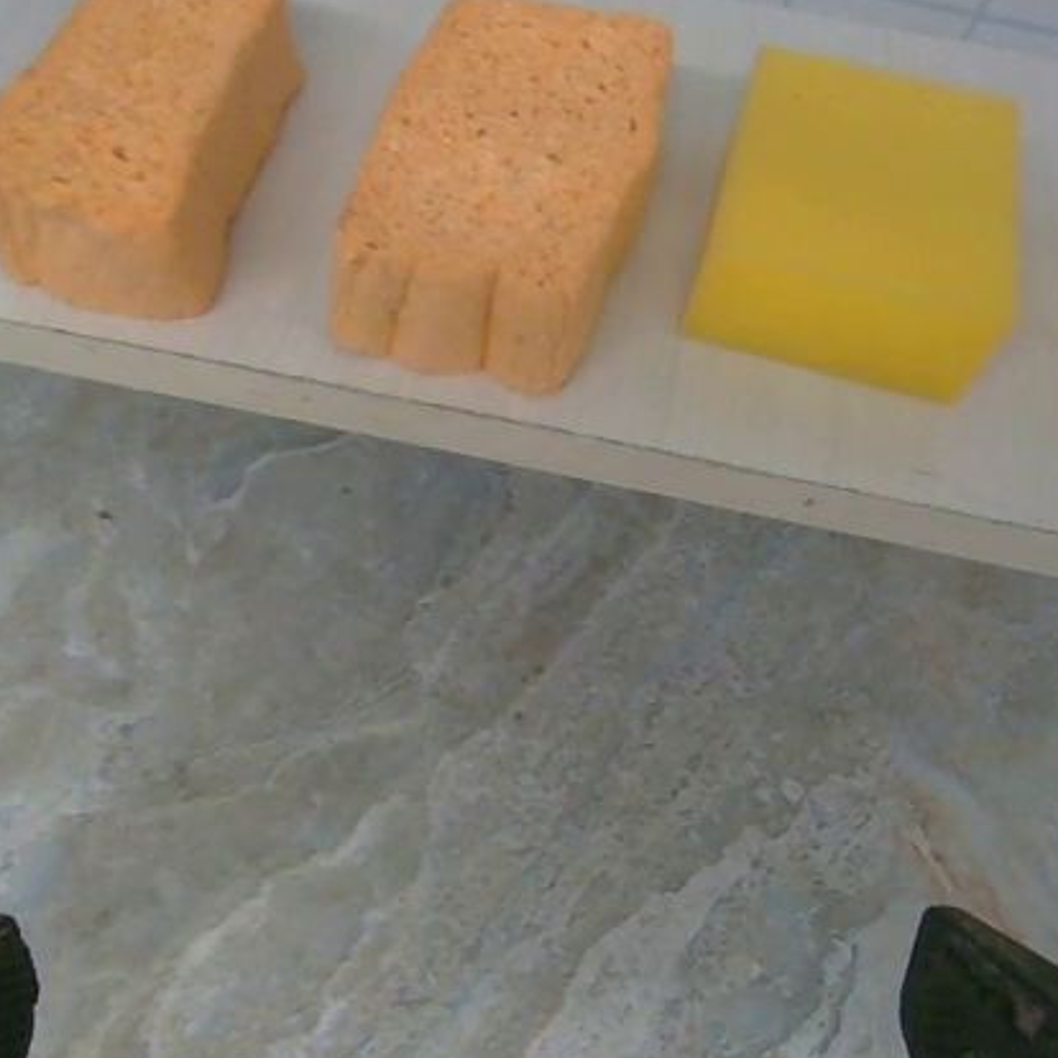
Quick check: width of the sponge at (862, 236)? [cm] Somewhere near 7.0 cm.
